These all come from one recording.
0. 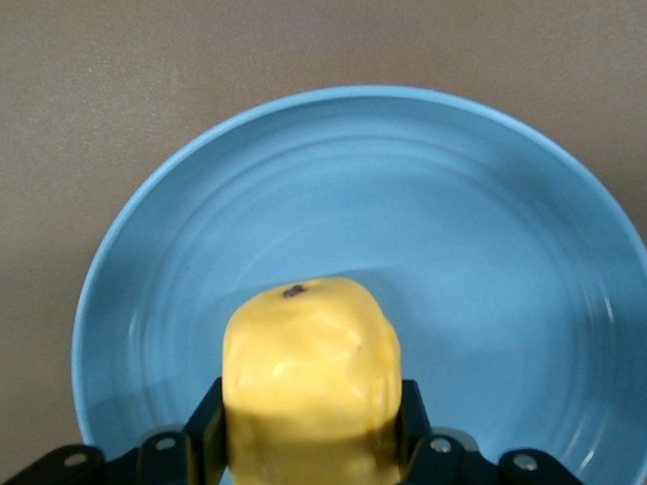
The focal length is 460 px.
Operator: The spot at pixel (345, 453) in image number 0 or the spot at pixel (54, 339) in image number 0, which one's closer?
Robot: spot at pixel (345, 453) in image number 0
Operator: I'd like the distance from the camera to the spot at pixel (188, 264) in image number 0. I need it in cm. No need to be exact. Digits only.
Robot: 17
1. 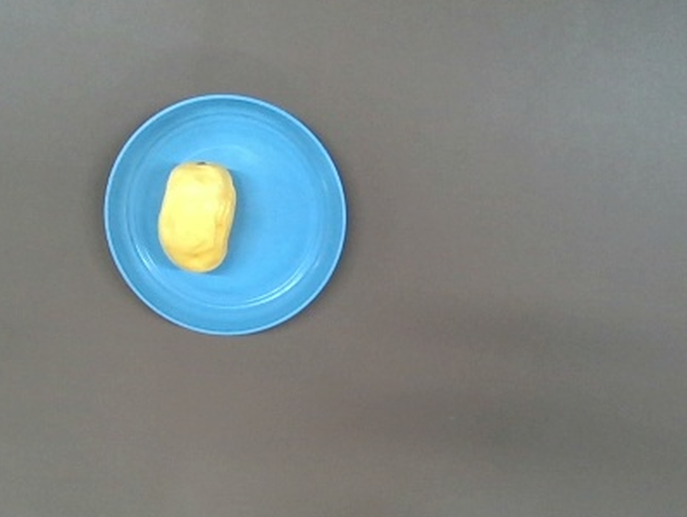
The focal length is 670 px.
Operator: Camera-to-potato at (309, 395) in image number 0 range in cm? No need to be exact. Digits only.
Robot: 13
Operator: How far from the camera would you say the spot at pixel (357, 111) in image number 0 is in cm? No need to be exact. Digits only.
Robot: 14
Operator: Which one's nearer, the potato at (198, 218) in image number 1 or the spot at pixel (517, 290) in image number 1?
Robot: potato at (198, 218) in image number 1
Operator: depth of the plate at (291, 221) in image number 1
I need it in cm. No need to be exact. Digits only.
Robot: 57
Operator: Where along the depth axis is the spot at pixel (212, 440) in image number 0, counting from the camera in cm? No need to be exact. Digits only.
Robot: 13
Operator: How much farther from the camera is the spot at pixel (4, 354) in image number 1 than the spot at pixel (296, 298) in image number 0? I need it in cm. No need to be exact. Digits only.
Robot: 44
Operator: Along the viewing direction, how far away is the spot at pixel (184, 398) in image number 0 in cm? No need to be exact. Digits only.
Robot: 18
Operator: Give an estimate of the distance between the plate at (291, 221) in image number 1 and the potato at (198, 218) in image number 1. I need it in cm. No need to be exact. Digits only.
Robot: 9
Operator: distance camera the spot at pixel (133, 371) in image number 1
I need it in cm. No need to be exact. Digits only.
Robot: 59
